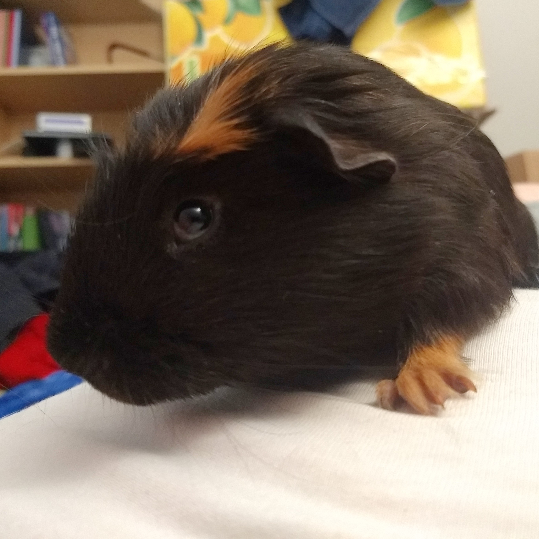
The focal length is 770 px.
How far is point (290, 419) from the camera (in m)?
1.56
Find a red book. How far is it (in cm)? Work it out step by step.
Pixel: (9, 36)
Endpoints: (7, 65), (12, 9)
Apparent span = √((12 − 7)² + (65 − 9)²) = 56 px
True span ≈ 22.3 cm
Distance from the camera = focal length × true span / apparent span = 770 × 22.3 / 56 = 306.6 cm
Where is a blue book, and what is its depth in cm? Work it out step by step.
Pixel: (57, 40)
Endpoints: (46, 11), (67, 64)
Apparent span = √((67 − 46)² + (64 − 11)²) = 57 px
True span ≈ 22.9 cm
Distance from the camera = focal length × true span / apparent span = 770 × 22.9 / 57 = 309.4 cm
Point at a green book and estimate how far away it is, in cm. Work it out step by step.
Pixel: (30, 230)
Endpoints: (29, 207), (31, 250)
Apparent span = √((31 − 29)² + (250 − 207)²) = 43 px
True span ≈ 17.2 cm
Distance from the camera = focal length × true span / apparent span = 770 × 17.2 / 43 = 308.0 cm
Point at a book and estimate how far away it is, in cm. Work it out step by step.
Pixel: (15, 38)
Endpoints: (13, 67), (17, 9)
Apparent span = √((17 − 13)² + (67 − 9)²) = 58 px
True span ≈ 23.1 cm
Distance from the camera = focal length × true span / apparent span = 770 × 23.1 / 58 = 306.7 cm
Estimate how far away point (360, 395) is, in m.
1.60
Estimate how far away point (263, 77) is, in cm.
158.8
